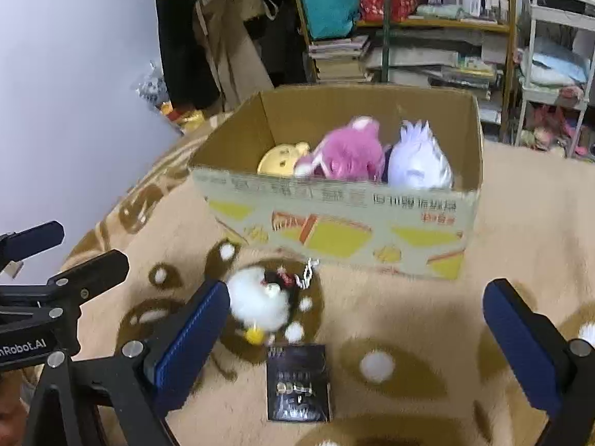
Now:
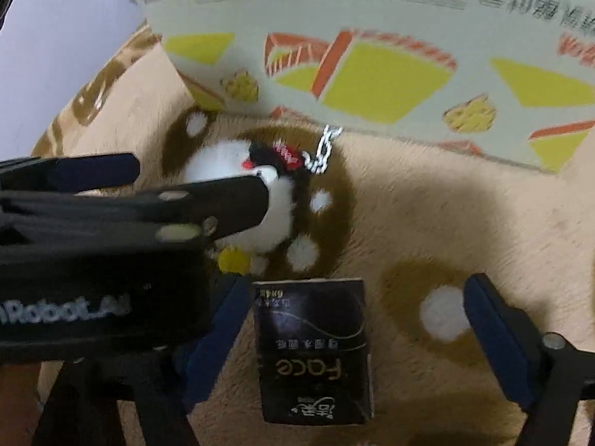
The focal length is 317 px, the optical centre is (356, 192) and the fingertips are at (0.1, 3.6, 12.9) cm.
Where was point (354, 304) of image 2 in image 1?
[320, 357]
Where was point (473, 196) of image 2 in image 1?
[395, 299]
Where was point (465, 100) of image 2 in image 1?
[382, 247]
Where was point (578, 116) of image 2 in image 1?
[449, 248]
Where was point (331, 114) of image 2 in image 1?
[312, 252]
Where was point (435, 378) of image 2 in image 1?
[369, 403]
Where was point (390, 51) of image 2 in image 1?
[337, 225]
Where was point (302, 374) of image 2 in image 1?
[291, 392]
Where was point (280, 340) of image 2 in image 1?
[279, 373]
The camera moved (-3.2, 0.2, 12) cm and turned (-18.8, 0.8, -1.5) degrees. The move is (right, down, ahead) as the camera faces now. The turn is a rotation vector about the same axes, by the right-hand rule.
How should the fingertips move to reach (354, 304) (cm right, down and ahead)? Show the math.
Match in image 1: (320, 357)
Lens distortion: too large to triangulate
Depth by eye ≈ 12.0 cm
Right of the camera ≈ -0.1 cm
Down from the camera ≈ 4.5 cm
Offset = (right, down, depth) - fingertips = (-0.1, 4.5, 12.0) - (0.1, 3.6, 12.9) = (-0.2, 0.9, -0.9) cm
Between the fingers? yes
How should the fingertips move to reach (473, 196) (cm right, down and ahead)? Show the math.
Match in image 1: (395, 299)
Lens distortion: small
Without the rotation = (395, 299) rotated by (18.8, -0.8, 1.5) degrees = (387, 192)
Shift in x = 387 - 473 = -86 px
Pixels from centre = 387 - 356 = 31 px
Depth = (focal length × move right - pixels from centre × move ahead) / shift = (317 × (-3.2) - 31 × 12) / (-86) = (-1014.4 - 372) / (-86) = -1386.4 / (-86) = 16.1 cm
Right of the camera ≈ 6.2 cm
Down from the camera ≈ 0.2 cm
Offset = (right, down, depth) - fingertips = (6.2, 0.2, 16.1) - (0.1, 3.6, 12.9) = (6.1, -3.4, 3.2) cm
Between the fingers? no
